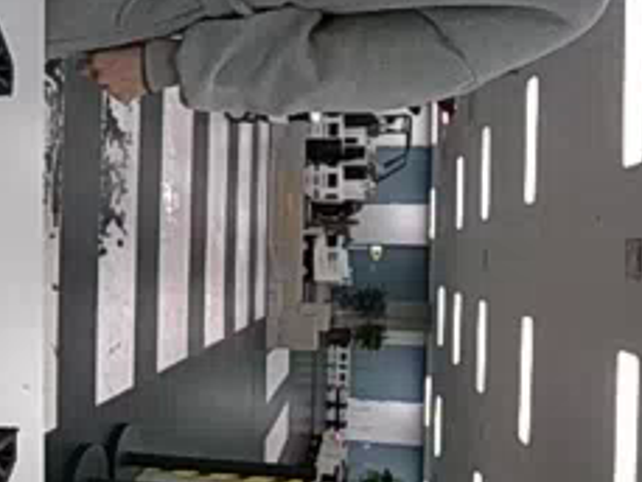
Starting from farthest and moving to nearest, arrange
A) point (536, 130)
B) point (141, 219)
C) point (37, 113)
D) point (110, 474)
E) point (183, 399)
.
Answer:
point (536, 130) > point (183, 399) > point (141, 219) > point (110, 474) > point (37, 113)

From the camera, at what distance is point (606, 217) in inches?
174.31

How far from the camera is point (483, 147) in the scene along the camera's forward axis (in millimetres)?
8818

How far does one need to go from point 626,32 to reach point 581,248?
1581mm

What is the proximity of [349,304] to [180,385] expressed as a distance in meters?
8.29

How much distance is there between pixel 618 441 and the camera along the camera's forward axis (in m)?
4.00

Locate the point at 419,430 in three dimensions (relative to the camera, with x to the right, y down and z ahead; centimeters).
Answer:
(175.4, 345.7, 1130.9)

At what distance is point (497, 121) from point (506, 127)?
518mm

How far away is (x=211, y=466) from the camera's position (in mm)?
2590

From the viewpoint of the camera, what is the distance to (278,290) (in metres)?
6.85

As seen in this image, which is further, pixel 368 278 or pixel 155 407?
pixel 368 278

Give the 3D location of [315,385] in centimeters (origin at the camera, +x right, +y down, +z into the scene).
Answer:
(-12.8, 269.0, 1134.4)

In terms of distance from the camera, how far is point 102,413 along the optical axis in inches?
96.18

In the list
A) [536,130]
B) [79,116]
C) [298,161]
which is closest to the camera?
[79,116]

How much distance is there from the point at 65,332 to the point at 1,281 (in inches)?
68.62

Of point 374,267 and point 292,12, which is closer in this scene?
point 292,12

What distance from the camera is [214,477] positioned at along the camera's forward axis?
294.8cm

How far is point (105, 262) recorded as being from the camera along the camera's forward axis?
244.2 centimetres

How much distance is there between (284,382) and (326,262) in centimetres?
210.5

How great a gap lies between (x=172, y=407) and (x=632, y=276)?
9.466 feet

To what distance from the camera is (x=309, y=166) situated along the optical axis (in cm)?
929.1

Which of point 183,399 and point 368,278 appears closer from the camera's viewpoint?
point 183,399

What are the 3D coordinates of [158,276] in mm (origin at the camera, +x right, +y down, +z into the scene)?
(-852, 183, 3108)
